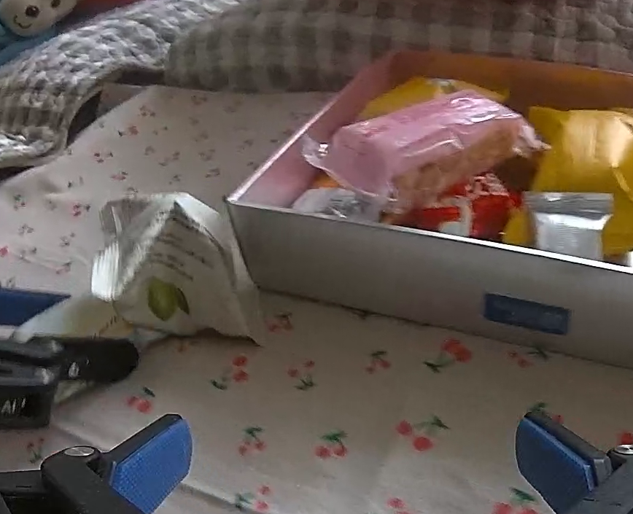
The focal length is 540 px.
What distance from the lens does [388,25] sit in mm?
385

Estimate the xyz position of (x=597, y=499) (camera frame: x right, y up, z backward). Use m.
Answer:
(0.042, -0.036, -0.068)

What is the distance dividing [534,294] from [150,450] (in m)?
0.13

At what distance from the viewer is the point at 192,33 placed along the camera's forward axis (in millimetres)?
464

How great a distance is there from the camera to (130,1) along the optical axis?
65.4 cm

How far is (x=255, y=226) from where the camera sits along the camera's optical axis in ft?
0.73

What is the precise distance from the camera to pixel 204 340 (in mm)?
232

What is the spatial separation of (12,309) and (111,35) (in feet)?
1.28

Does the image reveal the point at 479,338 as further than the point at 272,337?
No

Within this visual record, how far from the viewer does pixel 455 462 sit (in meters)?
0.16

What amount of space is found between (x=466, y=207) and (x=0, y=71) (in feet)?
1.89

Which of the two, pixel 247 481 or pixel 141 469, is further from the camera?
pixel 247 481

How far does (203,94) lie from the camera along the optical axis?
18.03 inches

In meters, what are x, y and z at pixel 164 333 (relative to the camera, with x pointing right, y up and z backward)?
(-0.068, -0.034, -0.236)

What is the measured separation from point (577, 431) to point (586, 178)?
107 millimetres

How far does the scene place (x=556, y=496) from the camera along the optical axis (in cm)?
9.5

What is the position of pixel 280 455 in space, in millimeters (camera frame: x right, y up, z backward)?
(-13, -69, -181)

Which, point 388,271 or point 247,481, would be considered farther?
point 388,271

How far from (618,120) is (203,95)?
34.0 cm

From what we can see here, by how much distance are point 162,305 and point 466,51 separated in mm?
274

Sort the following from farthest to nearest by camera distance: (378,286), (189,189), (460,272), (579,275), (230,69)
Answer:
(230,69)
(189,189)
(378,286)
(460,272)
(579,275)

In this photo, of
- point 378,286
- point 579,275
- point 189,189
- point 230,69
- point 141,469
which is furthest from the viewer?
point 230,69

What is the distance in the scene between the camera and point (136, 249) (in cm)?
20.5
